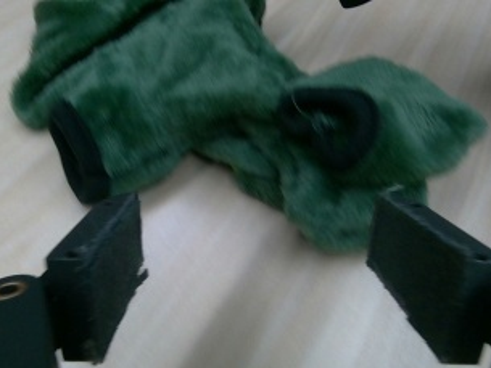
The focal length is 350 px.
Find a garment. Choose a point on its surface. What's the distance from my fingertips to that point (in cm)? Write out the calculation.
Where the fingertips would meet: at (255, 216), depth ≈ 11.4 cm
Garment: at (206, 89), depth ≈ 16.7 cm
Ahead = object depth - fingertip depth = 16.7 - 11.4 = 5.3 cm
Right of the fingertips ≈ -1.9 cm
Down from the fingertips ≈ -5.7 cm
Straight-line distance = √(ahead² + right² + down²) = √(5.3² + (-1.9)² + (-5.7)²) = 8.0 cm
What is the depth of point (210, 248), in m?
0.17
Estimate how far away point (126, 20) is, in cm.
21.5
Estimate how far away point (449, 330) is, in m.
0.07
